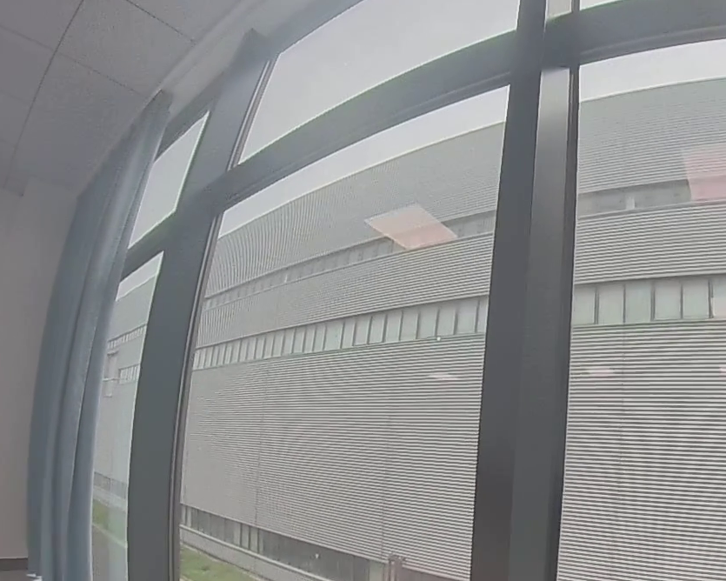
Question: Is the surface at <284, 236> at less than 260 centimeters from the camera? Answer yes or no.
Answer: yes

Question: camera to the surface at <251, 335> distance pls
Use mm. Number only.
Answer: 1435

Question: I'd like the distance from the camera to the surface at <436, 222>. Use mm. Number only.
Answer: 1023

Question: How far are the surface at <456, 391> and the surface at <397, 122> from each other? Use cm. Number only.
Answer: 79.6

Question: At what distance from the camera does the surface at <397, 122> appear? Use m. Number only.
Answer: 1.280

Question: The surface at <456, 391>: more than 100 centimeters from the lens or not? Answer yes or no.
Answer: no

